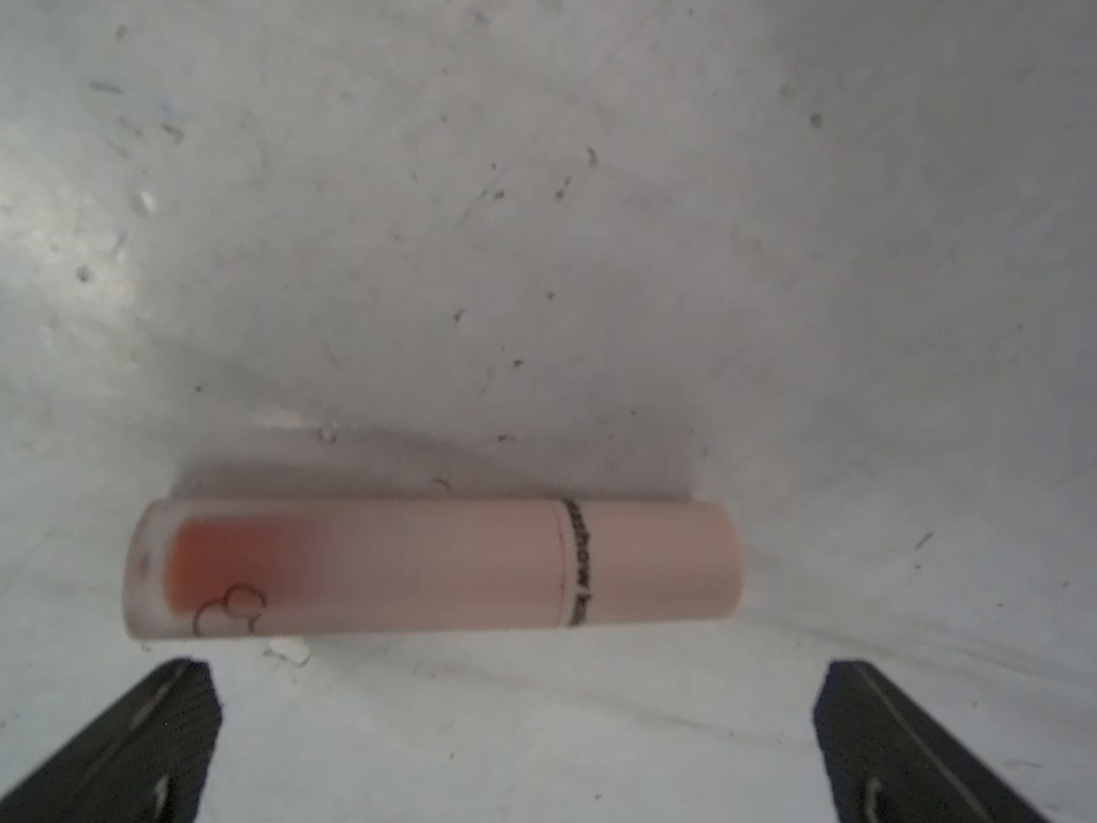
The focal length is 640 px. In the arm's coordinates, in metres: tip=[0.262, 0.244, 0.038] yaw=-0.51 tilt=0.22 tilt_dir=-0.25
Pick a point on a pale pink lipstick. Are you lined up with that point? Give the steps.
Pale pink lipstick: pixel (437, 566)
Going straight down, the gripper lands at: (495, 579)
Offset right in the picture ≈ -0.011 m
Offset up in the picture ≈ 0.018 m
Picture right, in the arm's axes = (cos(yaw), sin(yaw)) = (cos(-0.51), sin(-0.51)) = (0.873, -0.488)
Picture up, in the arm's axes = (-sin(yaw), cos(yaw)) = (0.488, 0.873)
Move = offset right · picture right + offset up · picture up = -0.011 · (0.873, -0.488) + 0.018 · (0.488, 0.873) = (-0.001, 0.021) m
New position = tip + move = (0.262, 0.244) + (-0.001, 0.021) = (0.261, 0.265) m
Length of the move = √((-0.001)² + 0.021²) = 0.021 m
Lined up (within 0.02 m)? 0.021 ≥ 0.02, so no
